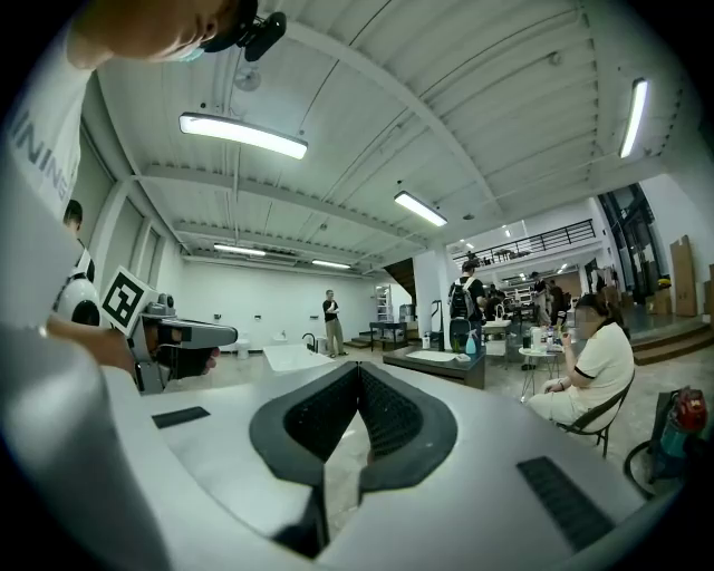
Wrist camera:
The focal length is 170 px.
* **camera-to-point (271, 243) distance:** 352cm
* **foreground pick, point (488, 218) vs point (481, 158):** point (481, 158)
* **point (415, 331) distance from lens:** 432cm
